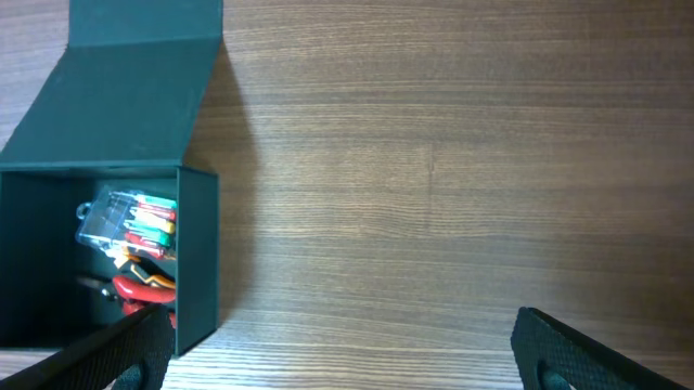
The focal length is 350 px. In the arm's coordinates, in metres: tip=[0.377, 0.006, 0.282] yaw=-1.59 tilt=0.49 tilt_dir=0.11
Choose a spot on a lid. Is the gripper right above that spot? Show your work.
Lid: at (110, 118)
Where the gripper would land: (363, 241)
Offset right in the picture ≈ -0.264 m
Offset up in the picture ≈ 0.127 m
Picture right, in the arm's axes = (cos(yaw), sin(yaw)) = (cos(-1.59), sin(-1.59)) = (-0.019, -1.000)
Picture up, in the arm's axes = (-sin(yaw), cos(yaw)) = (1.000, -0.019)
Move = offset right × picture right + offset up × picture up = -0.264 × (-0.019, -1.000) + 0.127 × (1.000, -0.019) = (0.132, 0.262) m
Target = tip + move = (0.377, 0.006) + (0.132, 0.262) = (0.509, 0.268) m
Length of the move = √(0.132² + 0.262²) = 0.293 m
Lined up (within 0.02 m)? 0.293 ≥ 0.02, so no
